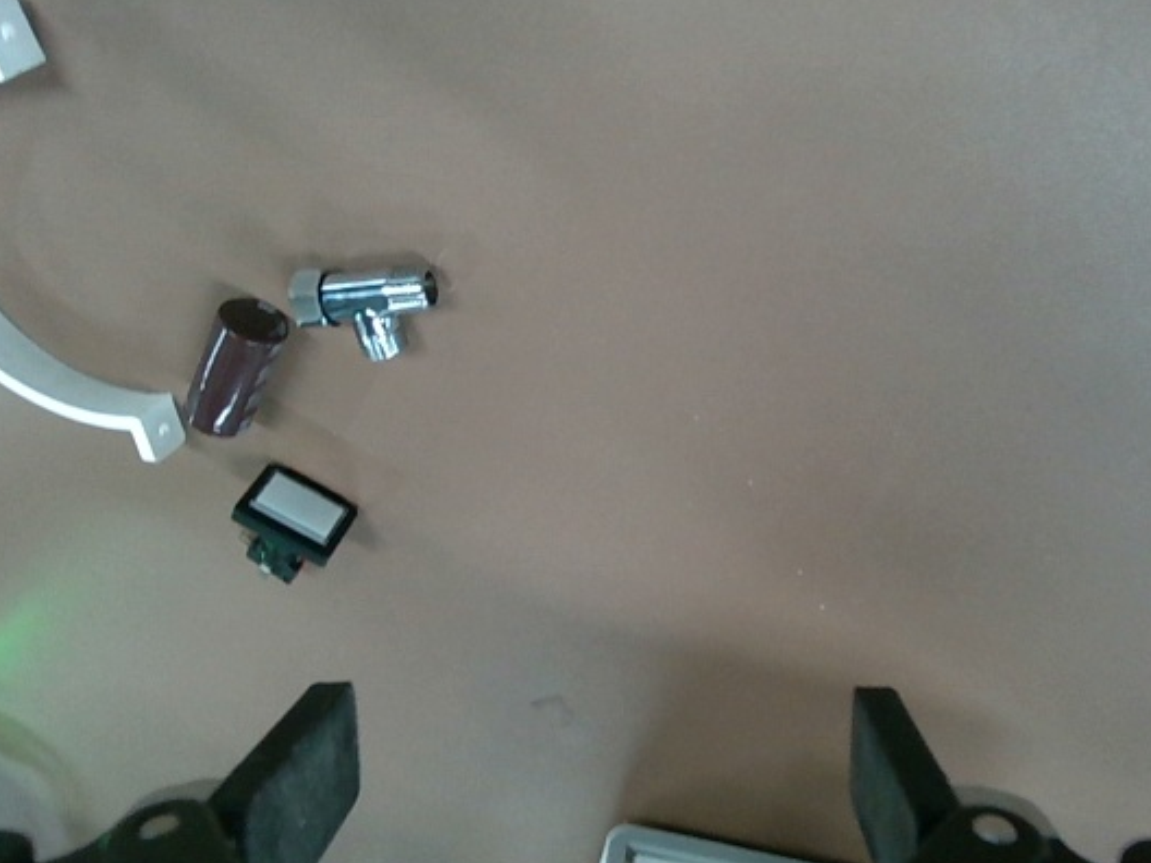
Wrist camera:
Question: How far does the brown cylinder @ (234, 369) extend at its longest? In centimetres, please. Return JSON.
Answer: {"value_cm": 6.7}

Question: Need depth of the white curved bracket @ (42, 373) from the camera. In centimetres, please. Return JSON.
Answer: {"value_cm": 39.4}

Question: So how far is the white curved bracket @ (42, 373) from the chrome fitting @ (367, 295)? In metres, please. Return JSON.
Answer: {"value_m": 0.180}

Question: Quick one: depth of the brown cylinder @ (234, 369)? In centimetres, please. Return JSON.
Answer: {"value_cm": 36.2}

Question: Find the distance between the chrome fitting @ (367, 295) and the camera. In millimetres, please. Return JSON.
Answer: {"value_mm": 345}

